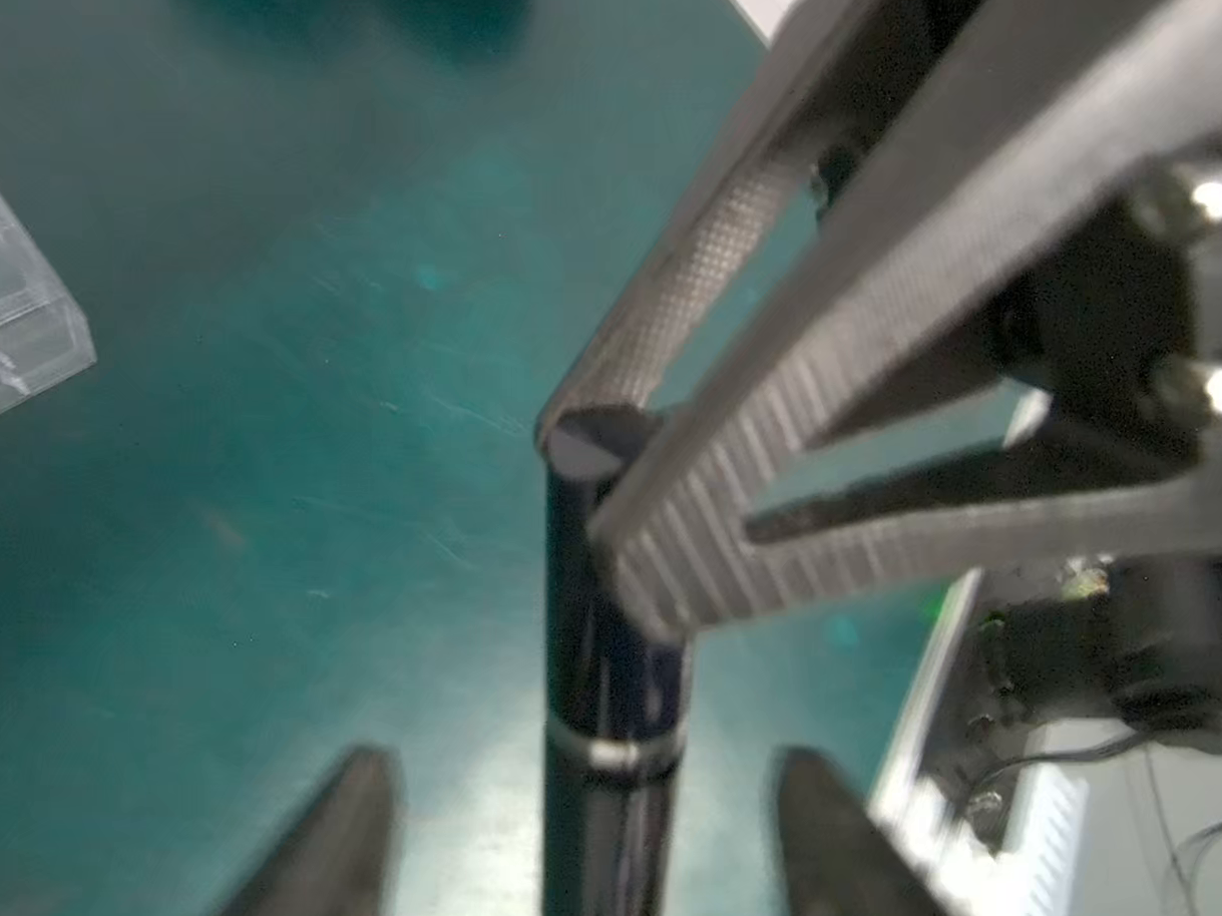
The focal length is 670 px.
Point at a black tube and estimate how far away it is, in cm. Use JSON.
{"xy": [619, 693], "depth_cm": 8.8}
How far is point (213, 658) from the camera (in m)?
0.23
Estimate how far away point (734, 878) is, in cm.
30.1
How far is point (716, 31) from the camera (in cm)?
51.1
